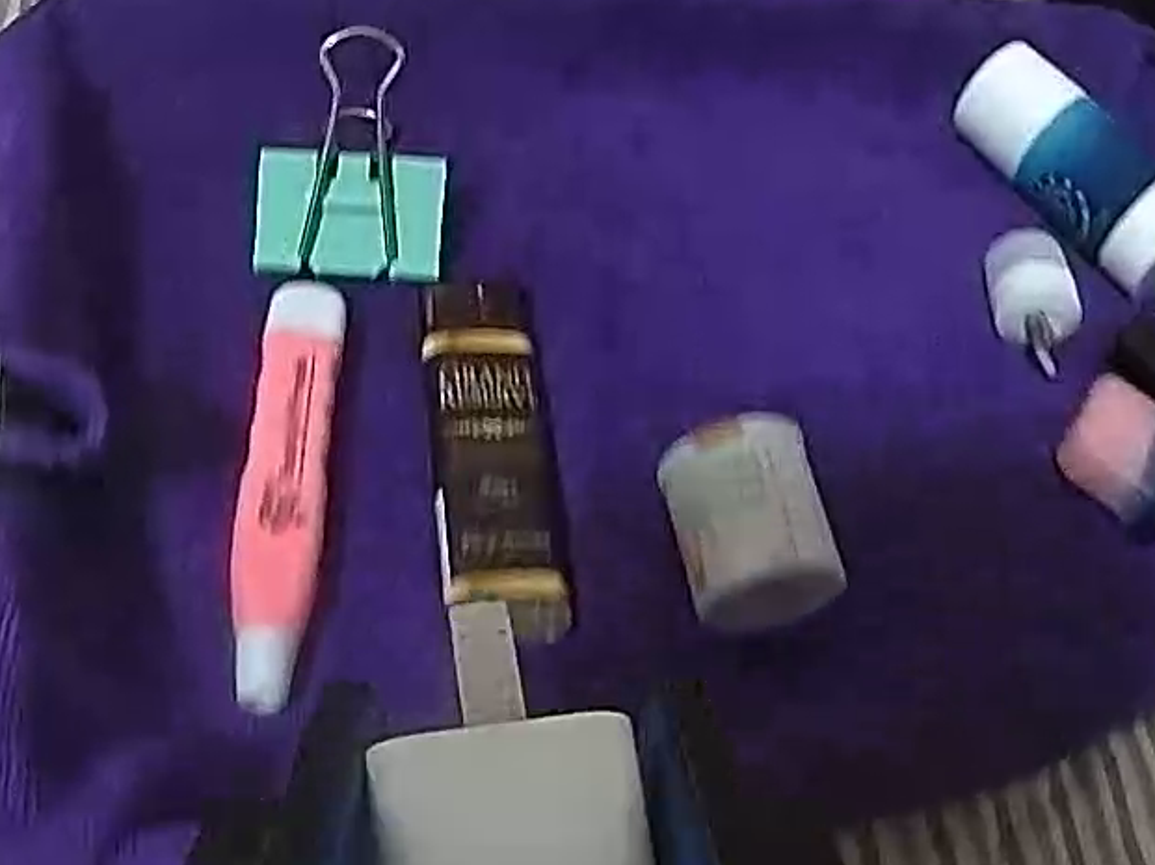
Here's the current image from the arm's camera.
- Would the lens need a longer focus distance for the white roll seen at (x=748, y=523) than for the white block seen at (x=512, y=864)?
1: yes 2: no
- 1
- Treated as a south-up map, would the white block seen at (x=512, y=864) lie to the south of the white roll seen at (x=748, y=523)?
1: no 2: yes
- 1
- If both were the same real size, which would look bigger in the photo: the white roll seen at (x=748, y=523) or the white block seen at (x=512, y=864)?
1: the white roll 2: the white block
- 2
- Suppose the white roll seen at (x=748, y=523) is dragged straight away from the white block seen at (x=512, y=864). Which way does it move in the camera's view, left or right?
1: right 2: left
- 1
